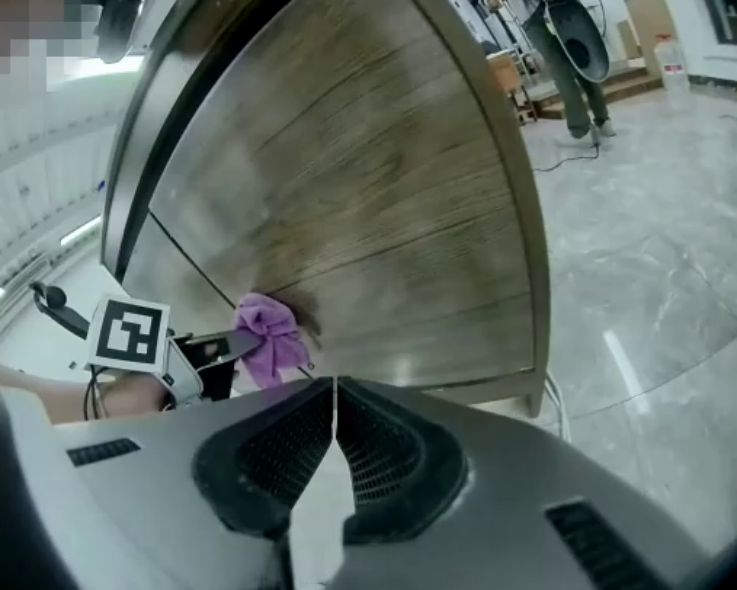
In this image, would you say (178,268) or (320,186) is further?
(178,268)

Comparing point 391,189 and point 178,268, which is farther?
point 178,268

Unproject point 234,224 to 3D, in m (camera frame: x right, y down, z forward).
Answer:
(-0.141, -0.074, 0.197)

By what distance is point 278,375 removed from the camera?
0.273 metres

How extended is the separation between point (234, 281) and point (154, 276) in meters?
0.219

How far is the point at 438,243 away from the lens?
0.593 ft

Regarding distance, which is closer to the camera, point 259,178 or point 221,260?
point 259,178

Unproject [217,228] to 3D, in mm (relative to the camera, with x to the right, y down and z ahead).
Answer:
(-170, -73, 204)

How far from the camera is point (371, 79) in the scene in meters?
0.104

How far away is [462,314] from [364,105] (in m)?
0.210

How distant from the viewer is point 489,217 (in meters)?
0.158

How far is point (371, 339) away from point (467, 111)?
0.829ft

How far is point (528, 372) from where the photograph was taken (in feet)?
0.917

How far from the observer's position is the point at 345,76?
0.104 meters

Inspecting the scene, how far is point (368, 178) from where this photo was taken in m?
0.152

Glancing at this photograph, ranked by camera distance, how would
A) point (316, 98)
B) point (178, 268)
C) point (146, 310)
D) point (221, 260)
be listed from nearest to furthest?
point (316, 98), point (146, 310), point (221, 260), point (178, 268)

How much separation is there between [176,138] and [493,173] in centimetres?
28.8

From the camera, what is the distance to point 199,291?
290 millimetres

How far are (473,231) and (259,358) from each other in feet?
0.897

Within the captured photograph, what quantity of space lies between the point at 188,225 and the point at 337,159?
8.32 inches

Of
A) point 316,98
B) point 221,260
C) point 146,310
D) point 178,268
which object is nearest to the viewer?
point 316,98

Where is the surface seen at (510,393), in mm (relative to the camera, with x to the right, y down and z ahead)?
(230, 158, 320)

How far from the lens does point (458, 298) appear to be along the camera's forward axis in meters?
0.217
